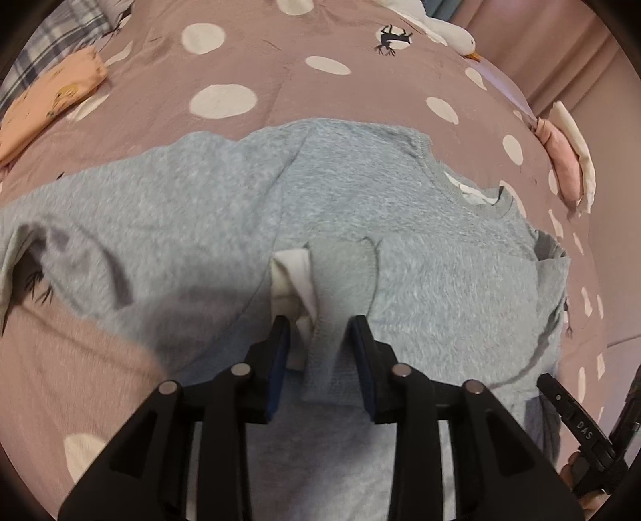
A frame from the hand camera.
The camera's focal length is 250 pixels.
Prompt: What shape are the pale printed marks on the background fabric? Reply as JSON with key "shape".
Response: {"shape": "oval"}

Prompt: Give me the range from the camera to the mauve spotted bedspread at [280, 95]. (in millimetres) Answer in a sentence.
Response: The depth is 213 mm.

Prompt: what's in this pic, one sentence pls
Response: A black two-jaw gripper is over a partly folded grey long-sleeved top lying on a bed with spotted covers.

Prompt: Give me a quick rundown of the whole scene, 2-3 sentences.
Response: A grey top is spread on a dusty pink bed with cream spots, with part of it folded over the middle. Black gripper jaws come in from the bottom, and a second black gripper shows at the right edge. Around the bed there's a checked fabric item and an orange cloth at top left, and a white plush with an orange beak at top right.

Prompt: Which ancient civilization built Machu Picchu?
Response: The Inca built Machu Picchu in the 15th century.

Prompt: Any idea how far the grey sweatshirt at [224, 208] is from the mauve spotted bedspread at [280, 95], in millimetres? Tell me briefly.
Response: Approximately 162 mm.

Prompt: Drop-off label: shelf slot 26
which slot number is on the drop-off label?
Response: Slot 26

